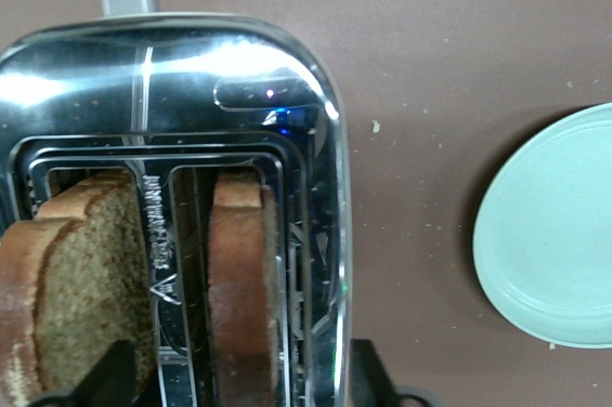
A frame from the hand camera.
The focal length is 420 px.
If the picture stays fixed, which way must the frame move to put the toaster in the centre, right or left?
Left.
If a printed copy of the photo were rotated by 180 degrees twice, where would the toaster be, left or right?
Left.
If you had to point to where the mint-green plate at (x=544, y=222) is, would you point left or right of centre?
Right.
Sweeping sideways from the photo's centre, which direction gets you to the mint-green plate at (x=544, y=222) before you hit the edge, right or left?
Right.
